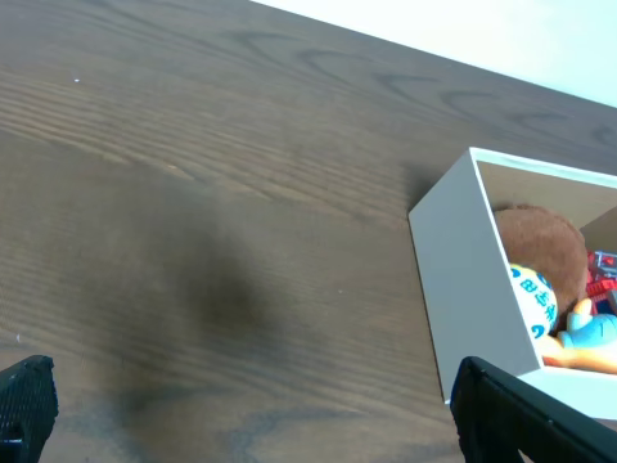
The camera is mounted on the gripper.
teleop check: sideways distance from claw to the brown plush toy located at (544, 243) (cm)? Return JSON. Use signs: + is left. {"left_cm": -23.4}
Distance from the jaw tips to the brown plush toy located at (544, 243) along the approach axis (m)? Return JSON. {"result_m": 0.222}
